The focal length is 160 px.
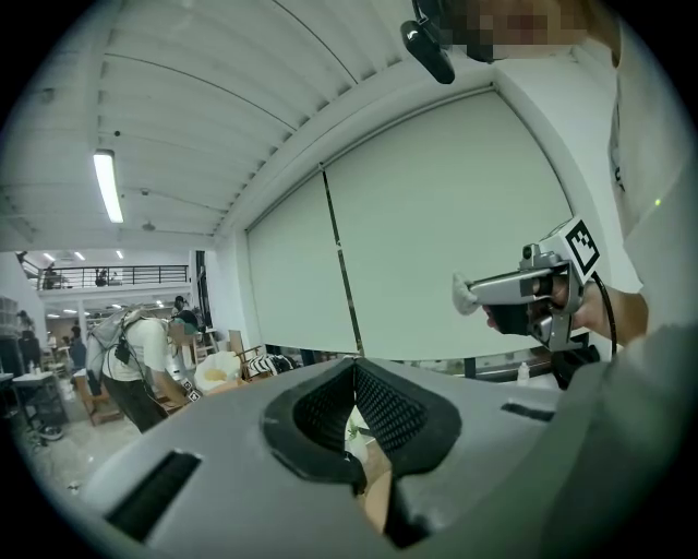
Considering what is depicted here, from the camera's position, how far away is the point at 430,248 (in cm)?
105.4

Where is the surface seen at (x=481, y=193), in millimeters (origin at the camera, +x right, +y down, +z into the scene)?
(856, -556, 842)

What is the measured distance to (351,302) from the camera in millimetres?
1404

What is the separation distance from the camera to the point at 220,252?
2.716 m

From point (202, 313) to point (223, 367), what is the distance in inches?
96.07

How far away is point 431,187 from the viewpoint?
3.329ft

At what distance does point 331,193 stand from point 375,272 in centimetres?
89.0

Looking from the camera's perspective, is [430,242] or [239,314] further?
[239,314]

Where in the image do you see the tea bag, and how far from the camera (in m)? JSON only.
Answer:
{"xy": [462, 295], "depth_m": 0.179}

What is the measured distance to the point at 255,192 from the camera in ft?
5.846

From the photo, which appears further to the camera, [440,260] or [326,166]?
[326,166]

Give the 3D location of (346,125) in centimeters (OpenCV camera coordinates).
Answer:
(-4.1, -136.0, 114.5)

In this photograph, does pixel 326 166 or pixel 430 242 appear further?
pixel 326 166

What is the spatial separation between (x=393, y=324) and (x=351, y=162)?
1.481 metres

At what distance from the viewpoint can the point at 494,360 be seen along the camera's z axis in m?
0.980

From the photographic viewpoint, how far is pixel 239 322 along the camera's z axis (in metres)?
2.315

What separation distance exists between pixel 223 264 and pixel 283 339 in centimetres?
196.3

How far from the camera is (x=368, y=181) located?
1276 mm
